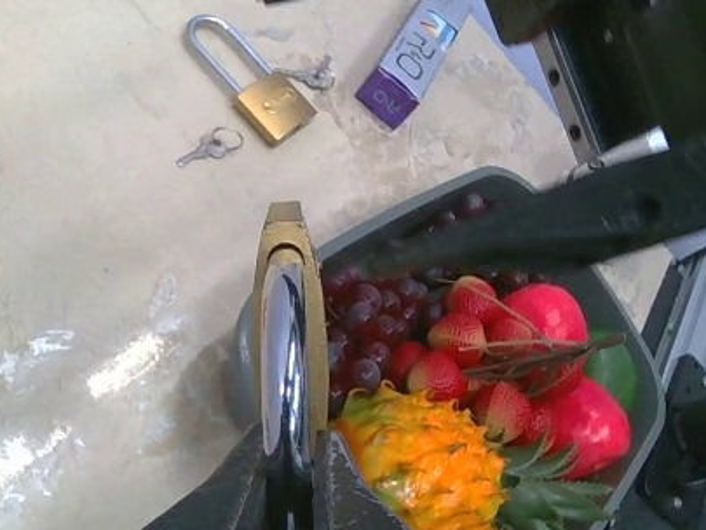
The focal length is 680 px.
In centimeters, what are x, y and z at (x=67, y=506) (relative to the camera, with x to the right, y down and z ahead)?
(-14.5, 12.2, 33.0)

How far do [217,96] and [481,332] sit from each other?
10.29 inches

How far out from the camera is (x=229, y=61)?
54.2 centimetres

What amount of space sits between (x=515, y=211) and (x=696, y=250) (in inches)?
30.24

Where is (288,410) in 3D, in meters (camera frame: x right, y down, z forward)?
(-0.012, 0.027, 0.122)

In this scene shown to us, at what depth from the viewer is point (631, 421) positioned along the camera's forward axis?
1.780ft

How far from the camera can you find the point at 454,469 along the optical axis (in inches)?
13.63

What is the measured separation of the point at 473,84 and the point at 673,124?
22.22 inches

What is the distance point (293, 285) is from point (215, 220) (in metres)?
0.337

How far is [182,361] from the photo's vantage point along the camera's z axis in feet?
1.321

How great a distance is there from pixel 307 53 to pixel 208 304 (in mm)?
272

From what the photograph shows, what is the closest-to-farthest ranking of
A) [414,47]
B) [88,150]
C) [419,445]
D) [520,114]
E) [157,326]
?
[419,445] → [157,326] → [88,150] → [414,47] → [520,114]

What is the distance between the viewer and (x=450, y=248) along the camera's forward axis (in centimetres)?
19.3

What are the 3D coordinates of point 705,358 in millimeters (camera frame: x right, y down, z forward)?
(381, 101, 736)

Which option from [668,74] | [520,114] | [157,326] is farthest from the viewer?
[520,114]

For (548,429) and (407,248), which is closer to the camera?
(407,248)

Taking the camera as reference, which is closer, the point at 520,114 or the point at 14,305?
the point at 14,305

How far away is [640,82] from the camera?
7.58 inches

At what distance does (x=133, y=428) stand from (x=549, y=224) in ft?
0.899

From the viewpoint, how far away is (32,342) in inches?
14.15

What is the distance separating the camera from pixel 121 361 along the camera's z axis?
0.382 metres

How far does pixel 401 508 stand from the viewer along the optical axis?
0.331 meters

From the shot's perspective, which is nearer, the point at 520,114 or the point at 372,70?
the point at 372,70
